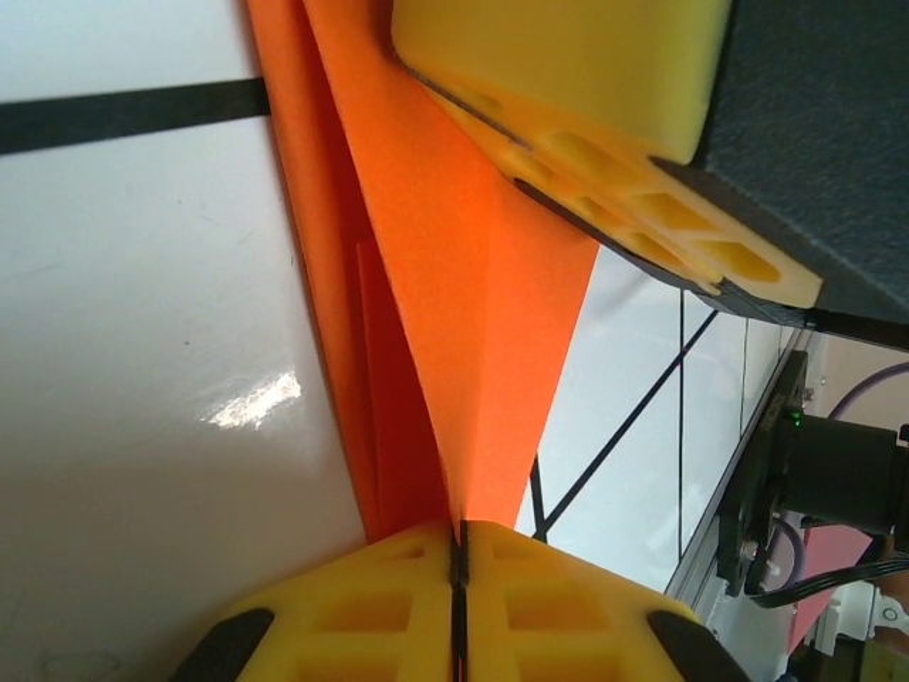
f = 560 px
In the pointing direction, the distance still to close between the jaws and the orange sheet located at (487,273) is 2.4 centimeters.
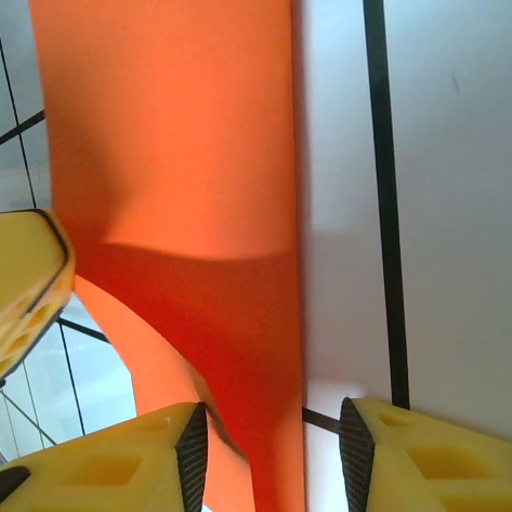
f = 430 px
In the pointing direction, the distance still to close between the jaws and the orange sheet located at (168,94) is 5.1 centimeters.
